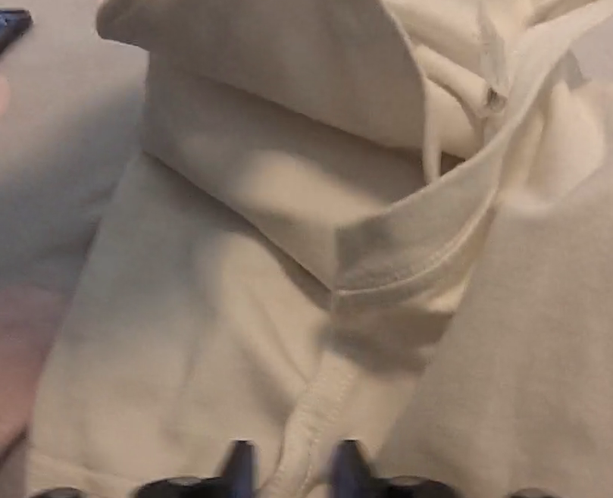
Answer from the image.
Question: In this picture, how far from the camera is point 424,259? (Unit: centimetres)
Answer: Roughly 14.7 centimetres

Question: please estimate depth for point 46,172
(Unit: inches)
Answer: Roughly 9.8 inches

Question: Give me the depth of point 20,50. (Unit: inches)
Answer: Roughly 12.5 inches

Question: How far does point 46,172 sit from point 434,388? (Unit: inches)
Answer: Roughly 8.1 inches

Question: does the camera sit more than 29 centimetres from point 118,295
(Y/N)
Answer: N

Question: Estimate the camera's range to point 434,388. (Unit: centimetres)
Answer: Roughly 12.9 centimetres

